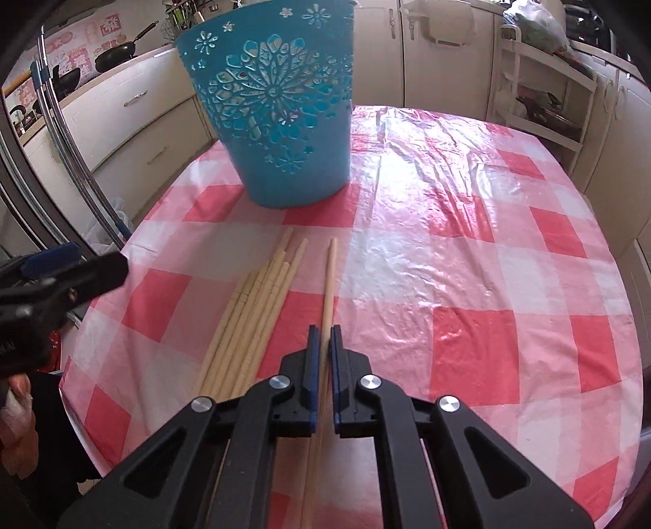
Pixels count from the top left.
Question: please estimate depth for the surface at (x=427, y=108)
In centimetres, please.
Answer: 83.1

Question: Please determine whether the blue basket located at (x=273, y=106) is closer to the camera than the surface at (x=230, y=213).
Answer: yes

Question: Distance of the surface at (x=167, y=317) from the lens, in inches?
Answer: 5.8

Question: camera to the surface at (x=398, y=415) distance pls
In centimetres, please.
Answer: 6.2

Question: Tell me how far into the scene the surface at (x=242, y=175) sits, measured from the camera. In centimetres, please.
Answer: 18.4

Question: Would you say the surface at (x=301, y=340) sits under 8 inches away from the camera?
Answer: yes

